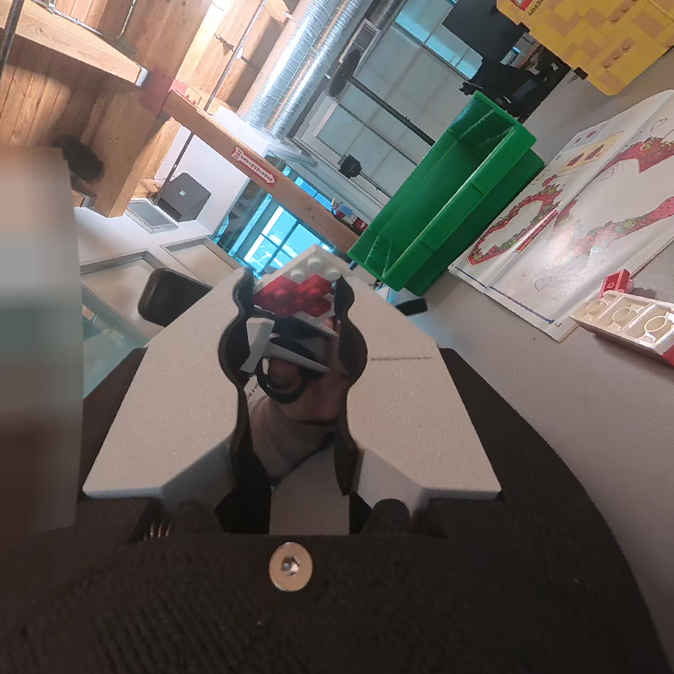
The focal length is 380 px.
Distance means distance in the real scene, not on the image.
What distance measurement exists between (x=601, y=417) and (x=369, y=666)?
12.7 centimetres

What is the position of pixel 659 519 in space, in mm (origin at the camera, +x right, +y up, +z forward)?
(78, -44, 108)

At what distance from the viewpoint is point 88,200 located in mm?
3120

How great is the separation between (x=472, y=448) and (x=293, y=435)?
0.323 metres

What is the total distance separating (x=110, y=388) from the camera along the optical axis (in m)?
0.079

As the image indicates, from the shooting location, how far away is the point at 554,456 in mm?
75

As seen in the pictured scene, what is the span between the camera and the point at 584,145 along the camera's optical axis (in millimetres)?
337

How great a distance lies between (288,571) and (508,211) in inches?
16.01

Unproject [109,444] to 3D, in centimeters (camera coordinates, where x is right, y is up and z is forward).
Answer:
(-4.3, -2.0, 6.8)

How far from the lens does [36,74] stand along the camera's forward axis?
229.1 cm

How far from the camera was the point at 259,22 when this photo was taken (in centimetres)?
397.8

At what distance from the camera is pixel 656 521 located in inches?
4.25

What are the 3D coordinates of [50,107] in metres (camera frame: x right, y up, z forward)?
(-2.245, 1.791, 2.552)

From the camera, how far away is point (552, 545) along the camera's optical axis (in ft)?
0.207

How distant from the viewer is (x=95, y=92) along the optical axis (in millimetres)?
2791

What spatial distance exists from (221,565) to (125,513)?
20mm
